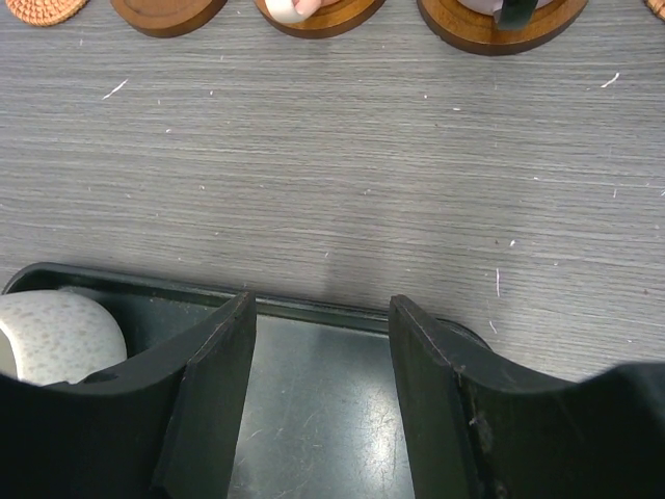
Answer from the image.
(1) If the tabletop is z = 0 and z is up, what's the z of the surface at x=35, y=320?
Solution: 71 mm.
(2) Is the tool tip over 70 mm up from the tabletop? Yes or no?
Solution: Yes.
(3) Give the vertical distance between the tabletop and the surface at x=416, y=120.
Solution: 0 mm.
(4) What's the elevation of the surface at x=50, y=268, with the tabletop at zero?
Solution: 24 mm.
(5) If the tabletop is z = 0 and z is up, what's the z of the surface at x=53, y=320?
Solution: 63 mm.
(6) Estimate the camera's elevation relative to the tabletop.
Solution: 258 mm.
